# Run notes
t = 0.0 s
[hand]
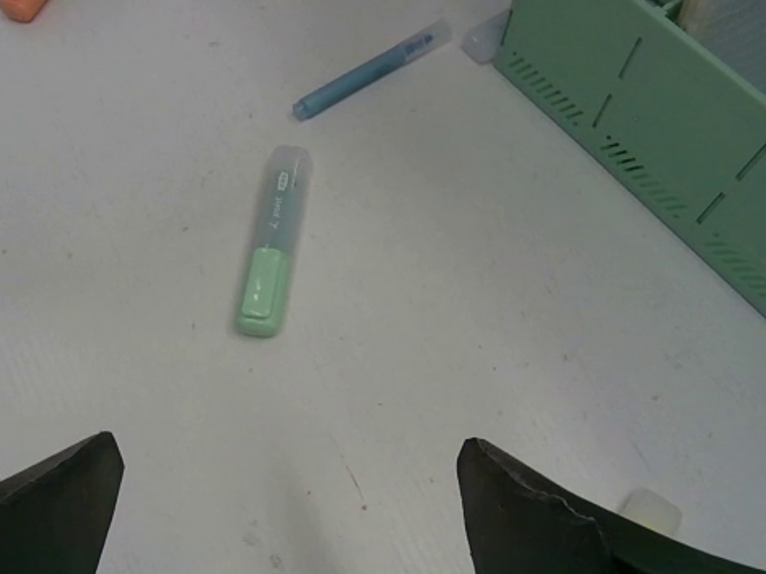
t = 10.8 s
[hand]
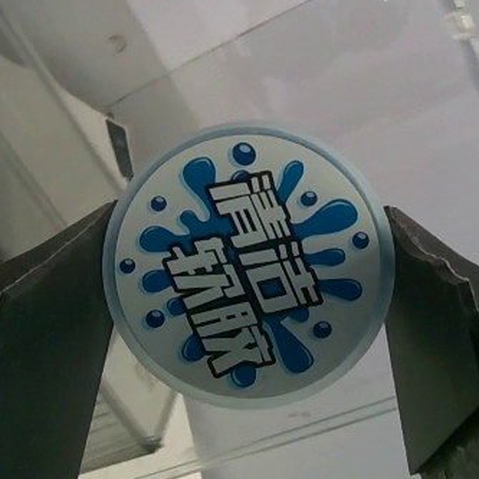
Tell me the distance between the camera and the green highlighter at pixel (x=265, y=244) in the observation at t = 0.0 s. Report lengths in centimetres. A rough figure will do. 34
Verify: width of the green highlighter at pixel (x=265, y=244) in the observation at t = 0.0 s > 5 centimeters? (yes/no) No
